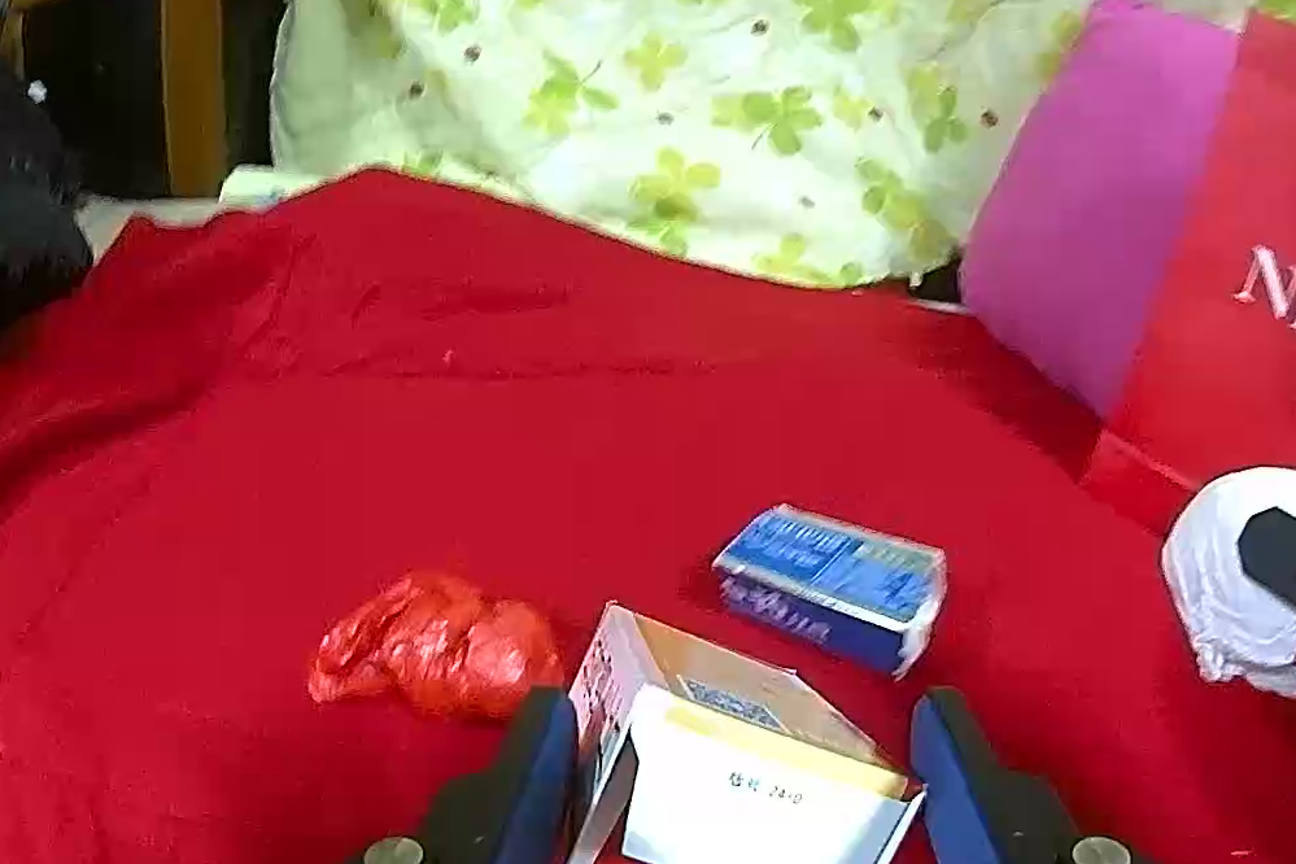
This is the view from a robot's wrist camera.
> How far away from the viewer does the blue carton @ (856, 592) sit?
32.1 cm
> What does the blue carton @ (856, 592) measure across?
5.6 cm
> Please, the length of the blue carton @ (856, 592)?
9.4 cm
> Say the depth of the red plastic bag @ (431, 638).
28.7 cm
